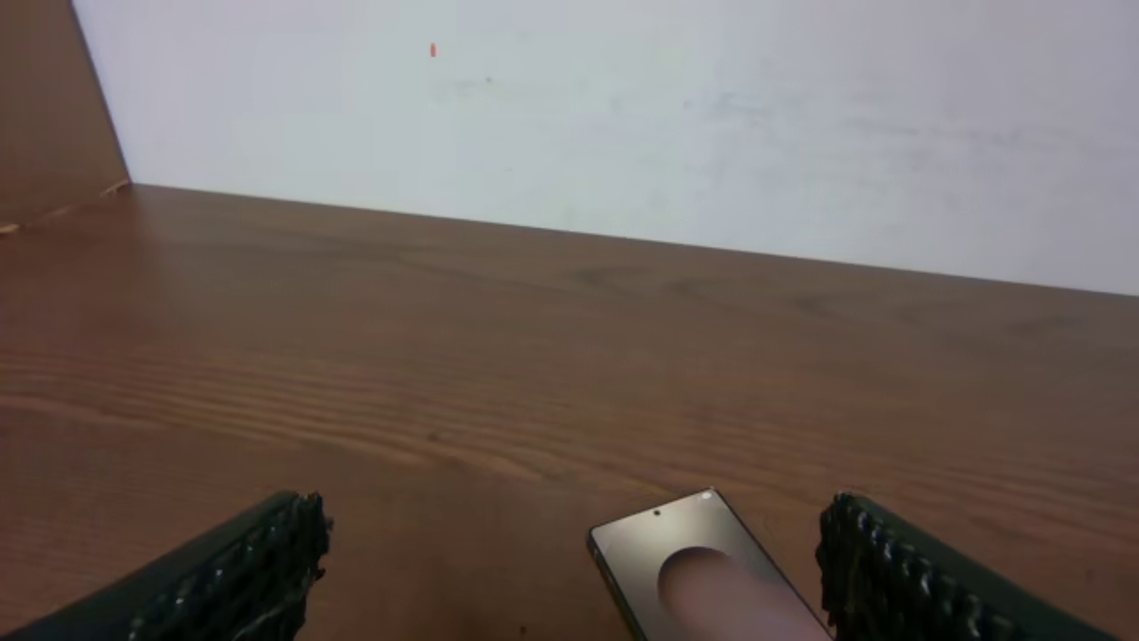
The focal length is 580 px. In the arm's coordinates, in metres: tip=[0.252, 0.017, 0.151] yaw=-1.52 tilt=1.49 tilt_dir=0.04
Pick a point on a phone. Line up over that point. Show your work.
Phone: pixel (687, 535)
Spot straight below the gripper: below the image
Error right in the image ≈ 0.068 m
Error up in the image ≈ 0.124 m
Image right, in the arm's axes = (cos(yaw), sin(yaw)) = (cos(-1.52), sin(-1.52)) = (0.051, -0.999)
Image up, in the arm's axes = (-sin(yaw), cos(yaw)) = (0.999, 0.051)
Move = error right · image right + error up · image up = 0.068 · (0.051, -0.999) + 0.124 · (0.999, 0.051) = (0.127, -0.062) m
Goal = tip + move = (0.252, 0.017) + (0.127, -0.062) = (0.379, -0.045) m
Distance to move = √(0.127² + (-0.062)²) = 0.141 m
Lined up before moving (within 0.02 m)? 0.141 ≥ 0.02, so no
